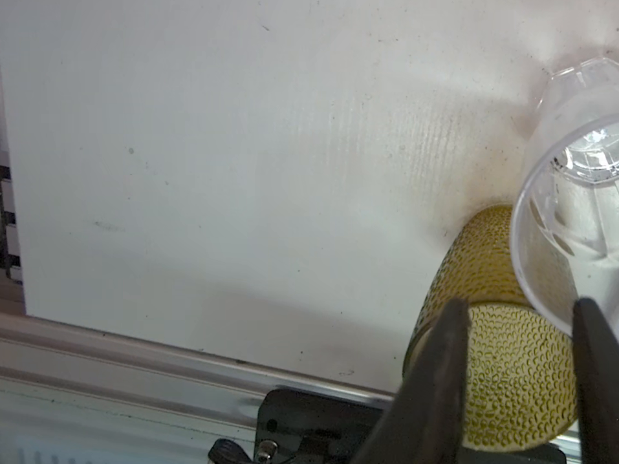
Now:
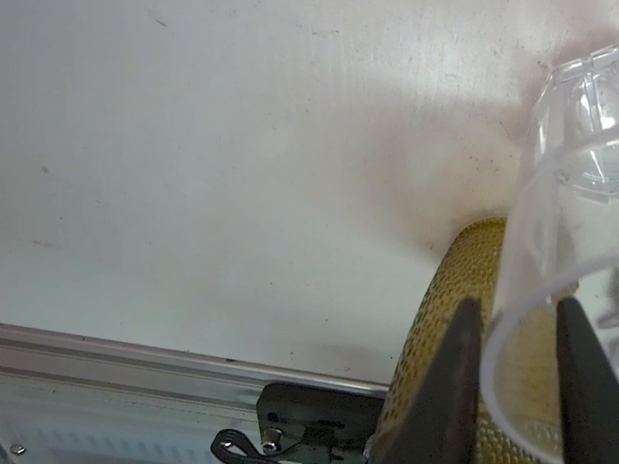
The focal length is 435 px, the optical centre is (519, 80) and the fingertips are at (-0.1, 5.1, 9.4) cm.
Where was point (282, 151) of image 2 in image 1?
[335, 139]
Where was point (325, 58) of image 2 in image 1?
[384, 61]
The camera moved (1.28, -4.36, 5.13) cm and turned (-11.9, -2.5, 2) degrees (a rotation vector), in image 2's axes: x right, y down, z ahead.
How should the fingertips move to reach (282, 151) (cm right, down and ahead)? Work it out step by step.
In image 1: (335, 139)
Lens distortion: small
With the camera's turn undone = (335, 139) rotated by (11.9, 2.5, -2) degrees = (359, 54)
Disparity in y = 54 - 151 = -97 px
Pixels from centre = 54 - 80 = -26 px
Depth = (focal length × move down - pixels from centre × move ahead) / disparity = (435 × (-4.36) - (-26) × 5.13) / (-97) = (-1896.6 - (-133.38)) / (-97) = -1763.22 / (-97) = 18.2 cm
Right of the camera ≈ -10.0 cm
Down from the camera ≈ 2.8 cm
From the fingertips = (right, down, depth) - fingertips = (-10.0, 2.8, 18.2) - (-0.1, 5.1, 9.4) = (-9.9, -2.3, 8.8) cm
Between the fingers? no
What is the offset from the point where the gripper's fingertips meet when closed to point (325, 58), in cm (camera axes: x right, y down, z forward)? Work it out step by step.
In image 1: (384, 61)
Lens distortion: small
With the camera's turn undone = (384, 61) rotated by (11.9, 2.5, -2) degrees = (399, -26)
Disparity in y = -26 - 58 = -84 px
Pixels from centre = -26 - 80 = -106 px
Depth = (focal length × move down - pixels from centre × move ahead) / disparity = (435 × (-4.36) - (-106) × 5.13) / (-84) = (-1896.6 - (-543.78)) / (-84) = -1352.82 / (-84) = 16.1 cm
Right of the camera = (x - centre x) × depth / focal length = (325 - 519) × 16.1 / 435 = -7.2 cm
Down from the camera = (y - centre y) × depth / focal length = (58 - 80) × 16.1 / 435 = -0.8 cm
From the fingertips = (right, down, depth) - fingertips = (-7.2, -0.8, 16.1) - (-0.1, 5.1, 9.4) = (-7.1, -5.9, 6.7) cm
Between the fingers? no
